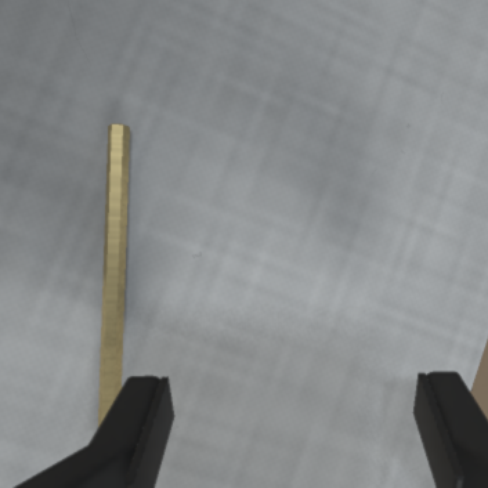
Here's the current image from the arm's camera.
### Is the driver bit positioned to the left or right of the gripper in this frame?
left

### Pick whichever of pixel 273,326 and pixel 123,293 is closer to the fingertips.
pixel 273,326

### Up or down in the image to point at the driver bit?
up

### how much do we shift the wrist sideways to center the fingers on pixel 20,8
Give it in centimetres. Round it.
7 cm left

